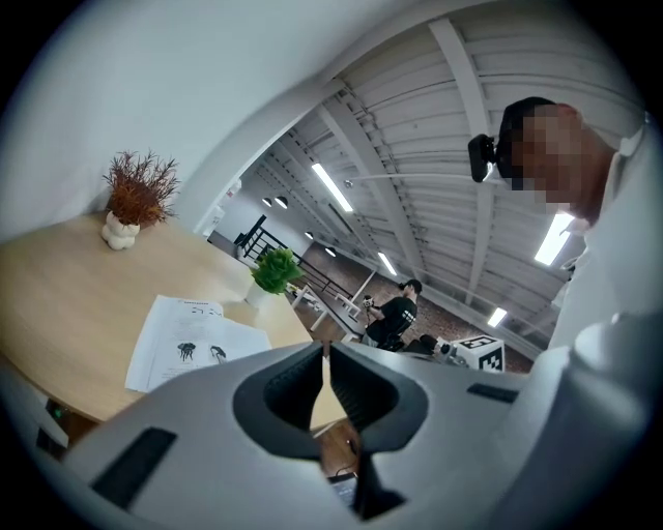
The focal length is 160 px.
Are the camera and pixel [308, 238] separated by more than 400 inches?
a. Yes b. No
b
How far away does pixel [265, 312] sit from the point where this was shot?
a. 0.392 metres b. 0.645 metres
b
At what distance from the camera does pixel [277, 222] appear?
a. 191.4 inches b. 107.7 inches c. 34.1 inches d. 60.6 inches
a
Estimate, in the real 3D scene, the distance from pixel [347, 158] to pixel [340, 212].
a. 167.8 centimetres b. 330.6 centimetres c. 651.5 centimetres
a
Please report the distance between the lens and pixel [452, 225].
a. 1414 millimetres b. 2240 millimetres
b
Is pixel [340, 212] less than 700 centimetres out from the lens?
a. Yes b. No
a
